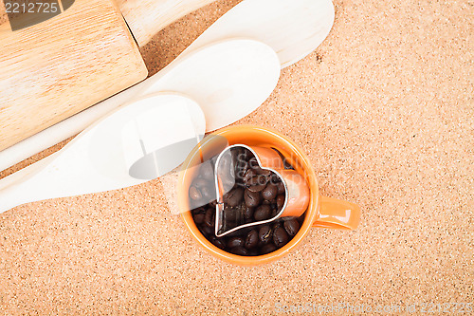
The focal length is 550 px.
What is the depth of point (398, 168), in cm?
40.1
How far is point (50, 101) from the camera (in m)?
0.35
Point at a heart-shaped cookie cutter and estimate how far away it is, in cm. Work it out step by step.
Pixel: (264, 163)
Edges: (215, 183), (308, 188)
Size in pixels = √((308 - 215)² + (188 - 183)²) = 93 px
Actual size ≈ 5.8 cm
Distance from the camera = focal length · actual size / size in pixels = 550 · 5.8 / 93 = 34.3 cm
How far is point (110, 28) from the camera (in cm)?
35.3
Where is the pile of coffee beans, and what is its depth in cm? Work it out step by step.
Pixel: (244, 206)
Edges: (200, 167), (285, 244)
Size in pixels = √((285 - 200)² + (244 - 167)²) = 115 px
Actual size ≈ 7.2 cm
Distance from the camera = focal length · actual size / size in pixels = 550 · 7.2 / 115 = 34.4 cm
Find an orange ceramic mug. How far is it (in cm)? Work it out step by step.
Pixel: (300, 165)
Edges: (185, 161), (357, 222)
Size in pixels = √((357 - 185)² + (222 - 161)²) = 182 px
Actual size ≈ 11.6 cm
Distance from the camera = focal length · actual size / size in pixels = 550 · 11.6 / 182 = 35.1 cm
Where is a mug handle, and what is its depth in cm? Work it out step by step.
Pixel: (337, 214)
Edges: (319, 213), (359, 216)
Size in pixels = √((359 - 319)² + (216 - 213)²) = 40 px
Actual size ≈ 2.5 cm
Distance from the camera = focal length · actual size / size in pixels = 550 · 2.5 / 40 = 34.4 cm
